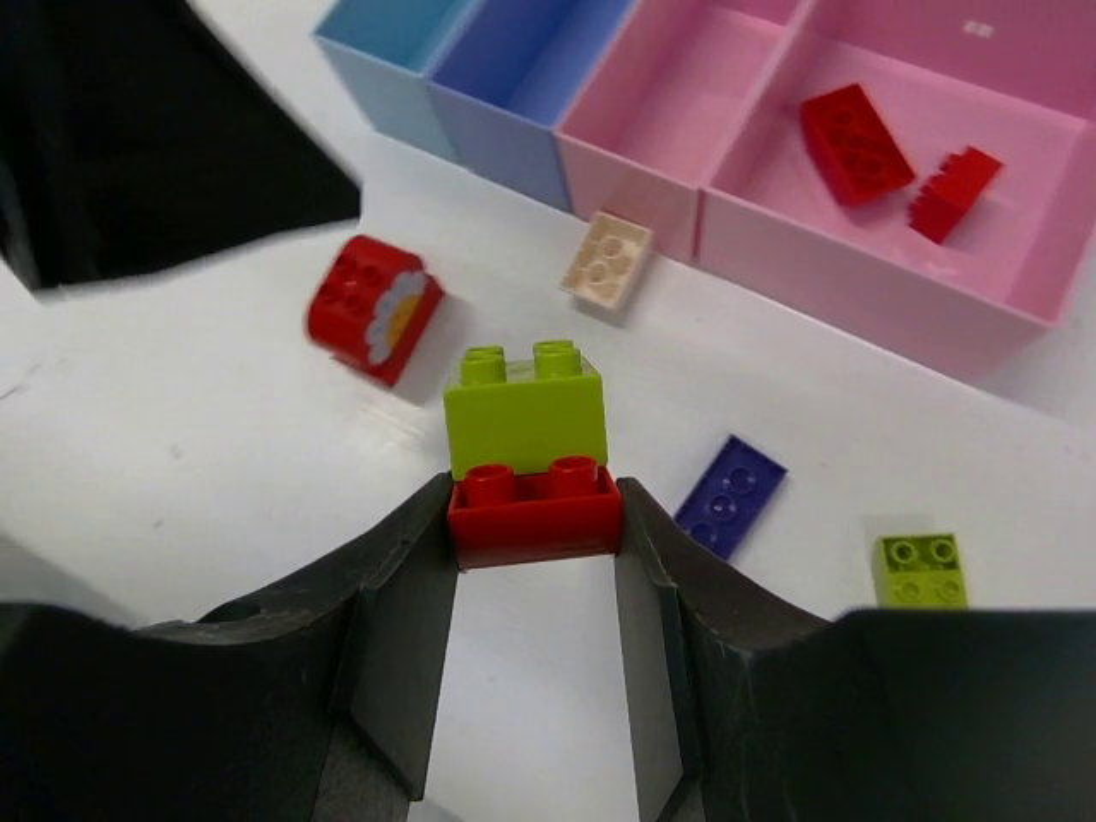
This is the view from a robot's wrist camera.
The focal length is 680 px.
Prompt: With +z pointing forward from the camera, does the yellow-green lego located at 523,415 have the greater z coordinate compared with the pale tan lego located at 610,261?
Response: No.

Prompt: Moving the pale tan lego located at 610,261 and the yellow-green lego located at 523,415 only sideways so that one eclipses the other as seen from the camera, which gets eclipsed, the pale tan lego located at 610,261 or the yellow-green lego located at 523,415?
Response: The pale tan lego.

